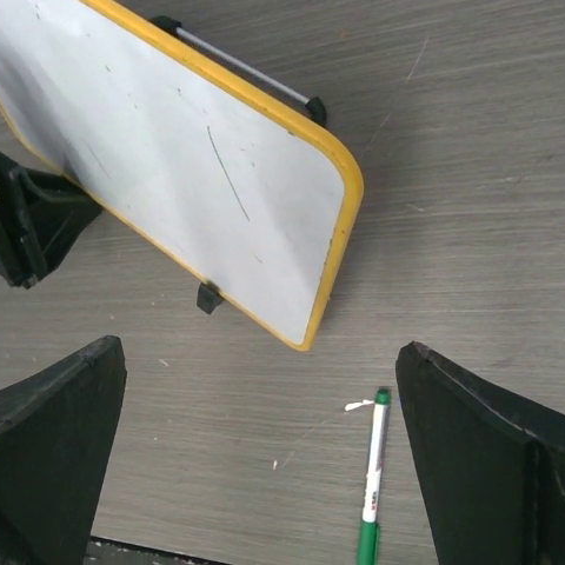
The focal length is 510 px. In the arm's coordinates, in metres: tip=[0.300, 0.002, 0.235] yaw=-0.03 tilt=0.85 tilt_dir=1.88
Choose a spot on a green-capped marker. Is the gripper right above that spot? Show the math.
Green-capped marker: pixel (381, 400)
Going straight down, the gripper lands at: (377, 287)
Gap right in the image: about 0.005 m
Gap up in the image: about -0.081 m
Image right, in the arm's axes = (cos(yaw), sin(yaw)) = (cos(-0.03), sin(-0.03)) = (1.000, -0.030)
Image up, in the arm's axes = (-sin(yaw), cos(yaw)) = (0.030, 1.000)
Move = gap right * image right + gap up * image up = 0.005 * (1.000, -0.030) + (-0.081) * (0.030, 1.000) = (0.003, -0.081) m
Target = tip + move = (0.300, 0.002) + (0.003, -0.081) = (0.303, -0.079) m
Distance to move = sqrt(0.003^2 + (-0.081)^2) = 0.081 m
Lined up (within 0.02 m)? 0.081 >= 0.02, so no
